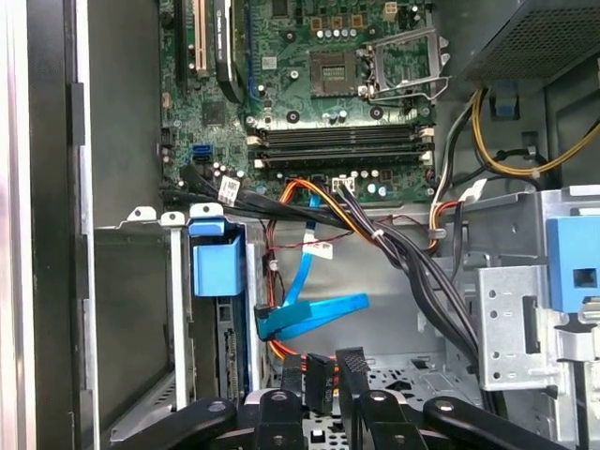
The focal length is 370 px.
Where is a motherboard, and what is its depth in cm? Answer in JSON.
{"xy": [284, 91], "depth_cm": 33.5}
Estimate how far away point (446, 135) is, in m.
0.337
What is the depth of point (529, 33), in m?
0.233
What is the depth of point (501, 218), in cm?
22.3
